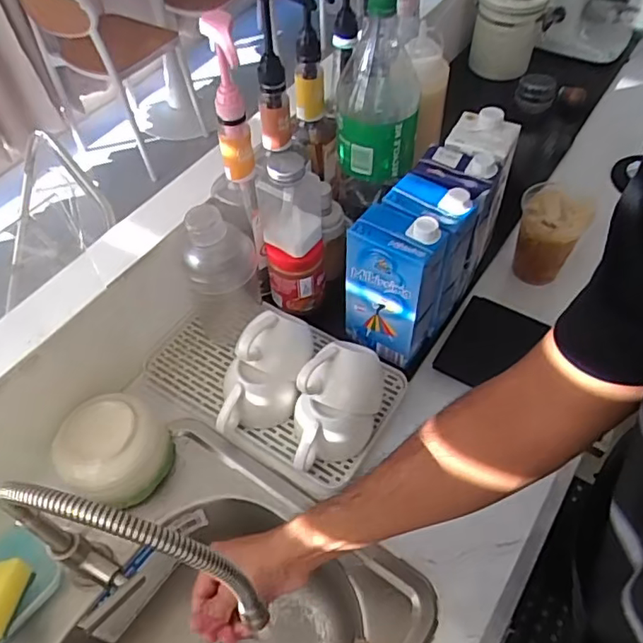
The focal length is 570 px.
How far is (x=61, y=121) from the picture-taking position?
202.9 cm

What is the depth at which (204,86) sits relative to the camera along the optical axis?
2.343m

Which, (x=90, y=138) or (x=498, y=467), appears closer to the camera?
(x=498, y=467)

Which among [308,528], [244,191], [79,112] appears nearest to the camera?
[308,528]

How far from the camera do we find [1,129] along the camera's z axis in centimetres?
187.7

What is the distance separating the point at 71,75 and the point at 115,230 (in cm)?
156.6

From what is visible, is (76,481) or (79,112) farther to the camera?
(79,112)

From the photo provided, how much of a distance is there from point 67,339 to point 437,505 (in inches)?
16.74

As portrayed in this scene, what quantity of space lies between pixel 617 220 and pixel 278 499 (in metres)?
0.454

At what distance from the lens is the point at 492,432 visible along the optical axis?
440 mm

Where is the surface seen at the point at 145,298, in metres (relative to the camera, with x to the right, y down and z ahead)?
(-0.214, -0.028, 0.691)

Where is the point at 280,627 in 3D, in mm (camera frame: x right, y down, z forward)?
(-50, 369, 682)

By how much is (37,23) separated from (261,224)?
1.462 meters

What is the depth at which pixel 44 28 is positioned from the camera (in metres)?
1.690

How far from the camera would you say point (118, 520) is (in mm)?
362

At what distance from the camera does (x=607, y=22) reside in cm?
108.3

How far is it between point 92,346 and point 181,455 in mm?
165

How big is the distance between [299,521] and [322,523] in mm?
22

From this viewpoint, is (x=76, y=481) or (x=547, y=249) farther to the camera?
(x=547, y=249)

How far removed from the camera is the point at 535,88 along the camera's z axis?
3.263 ft

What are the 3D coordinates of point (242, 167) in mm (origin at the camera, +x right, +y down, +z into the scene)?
(-90, -176, 643)

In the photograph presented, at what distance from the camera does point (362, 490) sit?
0.491m

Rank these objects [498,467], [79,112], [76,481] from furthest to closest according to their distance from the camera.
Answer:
[79,112], [76,481], [498,467]
